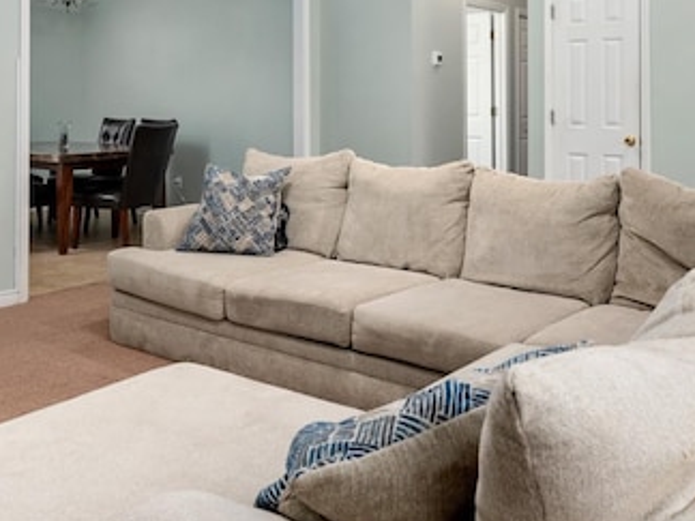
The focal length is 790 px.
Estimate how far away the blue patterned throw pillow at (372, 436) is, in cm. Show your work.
Edges: (255, 505), (487, 385)
Real size ~ 33.8 cm
Apparent size = sqrt((487 - 255)**2 + (505 - 385)**2) = 261 px
Depth = focal length * real size / apparent size = 790 * 33.8 / 261 = 102.3 cm
